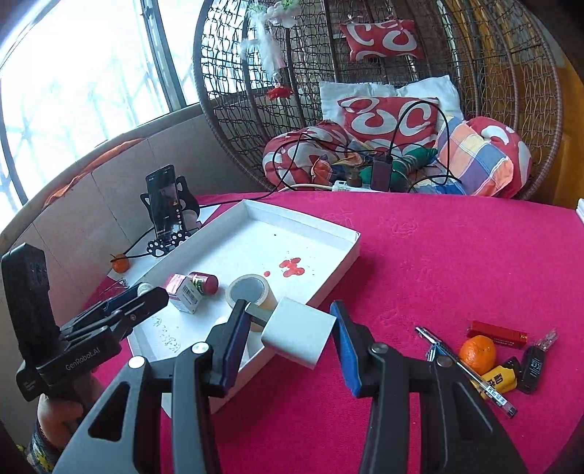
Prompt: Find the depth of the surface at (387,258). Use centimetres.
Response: The depth is 28.2 centimetres.

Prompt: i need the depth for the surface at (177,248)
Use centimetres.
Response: It's about 35.6 centimetres away.

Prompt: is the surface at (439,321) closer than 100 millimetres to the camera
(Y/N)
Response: N

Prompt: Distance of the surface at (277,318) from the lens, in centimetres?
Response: It's about 10.1 centimetres away.

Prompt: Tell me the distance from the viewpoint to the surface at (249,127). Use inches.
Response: Estimated at 24.3 inches.

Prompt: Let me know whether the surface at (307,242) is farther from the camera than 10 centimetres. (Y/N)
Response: Y

